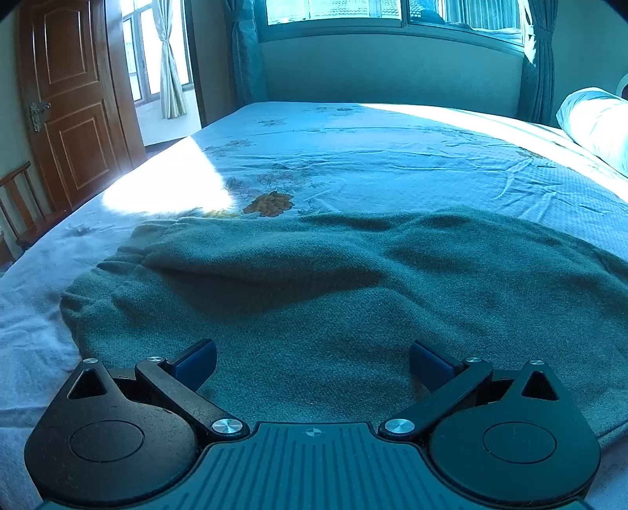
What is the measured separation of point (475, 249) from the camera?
0.672 feet

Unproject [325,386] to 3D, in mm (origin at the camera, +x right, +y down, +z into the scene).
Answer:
(6, 58, 143)

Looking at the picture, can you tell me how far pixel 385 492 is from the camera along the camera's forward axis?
42 mm

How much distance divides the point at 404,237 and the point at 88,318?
0.23 meters

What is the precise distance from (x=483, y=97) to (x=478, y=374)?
181.9 centimetres

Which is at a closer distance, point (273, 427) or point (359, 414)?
point (273, 427)

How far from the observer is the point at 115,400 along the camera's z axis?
6.1cm

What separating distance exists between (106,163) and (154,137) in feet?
5.69

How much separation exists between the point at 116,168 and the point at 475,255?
231.1 cm

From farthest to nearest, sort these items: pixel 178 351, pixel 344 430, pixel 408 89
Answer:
pixel 408 89
pixel 178 351
pixel 344 430

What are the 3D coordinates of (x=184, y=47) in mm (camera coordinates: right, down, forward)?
(-1475, -2582, 2383)

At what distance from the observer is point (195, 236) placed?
218 mm

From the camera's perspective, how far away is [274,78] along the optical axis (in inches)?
53.72

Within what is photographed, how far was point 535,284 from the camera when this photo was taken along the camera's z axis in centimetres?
17.3

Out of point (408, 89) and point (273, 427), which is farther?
point (408, 89)

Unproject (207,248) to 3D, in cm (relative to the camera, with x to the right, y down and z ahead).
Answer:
(-7.9, -1.8, 21.0)

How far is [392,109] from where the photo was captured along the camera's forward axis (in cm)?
85.5

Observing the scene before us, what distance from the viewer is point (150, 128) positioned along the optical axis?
294.7cm

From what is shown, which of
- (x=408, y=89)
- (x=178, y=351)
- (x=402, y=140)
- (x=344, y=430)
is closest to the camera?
(x=344, y=430)

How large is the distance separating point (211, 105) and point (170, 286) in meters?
1.76

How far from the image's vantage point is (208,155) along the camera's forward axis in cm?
52.3

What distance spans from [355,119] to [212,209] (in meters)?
0.55

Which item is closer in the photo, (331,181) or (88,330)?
(88,330)
